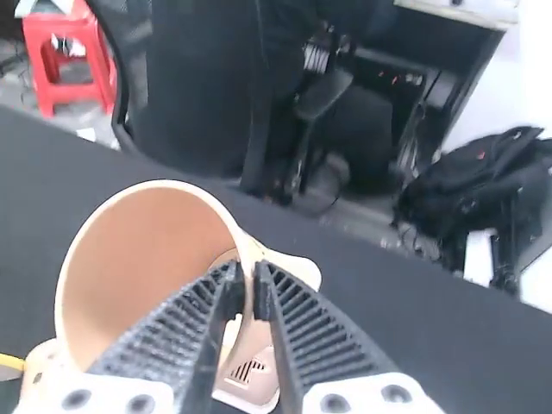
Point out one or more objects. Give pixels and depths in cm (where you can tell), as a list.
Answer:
- brown paper cup (147, 260)
- red stool (65, 44): 176.0 cm

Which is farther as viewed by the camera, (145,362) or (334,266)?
(334,266)

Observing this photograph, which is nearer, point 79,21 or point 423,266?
point 423,266

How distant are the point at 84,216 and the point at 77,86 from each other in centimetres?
142.1

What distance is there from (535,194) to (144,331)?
98.7 cm

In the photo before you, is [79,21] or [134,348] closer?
[134,348]

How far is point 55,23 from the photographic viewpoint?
4.808 feet

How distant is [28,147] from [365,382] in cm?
60.5

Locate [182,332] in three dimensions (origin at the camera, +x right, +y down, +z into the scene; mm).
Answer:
(-21, 31, 93)

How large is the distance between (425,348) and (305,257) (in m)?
0.157

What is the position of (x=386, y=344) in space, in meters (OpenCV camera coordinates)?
(0.119, 0.148, 0.405)

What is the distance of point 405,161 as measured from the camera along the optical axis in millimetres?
1248

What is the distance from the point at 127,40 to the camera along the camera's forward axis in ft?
2.324

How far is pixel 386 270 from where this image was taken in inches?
18.13

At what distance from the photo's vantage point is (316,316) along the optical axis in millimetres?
102

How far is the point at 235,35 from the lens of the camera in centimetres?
62.9

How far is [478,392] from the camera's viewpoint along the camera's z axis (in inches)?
14.98

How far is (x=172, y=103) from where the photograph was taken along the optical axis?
29.70 inches
